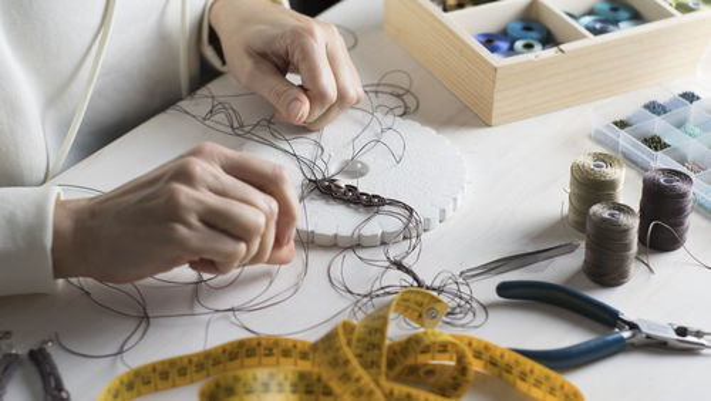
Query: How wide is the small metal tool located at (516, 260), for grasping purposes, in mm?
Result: 9 millimeters
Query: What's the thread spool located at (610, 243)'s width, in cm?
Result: 3.2 centimeters
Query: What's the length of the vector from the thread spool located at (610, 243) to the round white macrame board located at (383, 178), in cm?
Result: 17.7 centimeters
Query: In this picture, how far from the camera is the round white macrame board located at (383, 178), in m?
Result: 0.921 meters
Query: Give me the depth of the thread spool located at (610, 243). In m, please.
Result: 0.821 meters
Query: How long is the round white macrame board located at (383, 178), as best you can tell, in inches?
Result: 6.2 inches
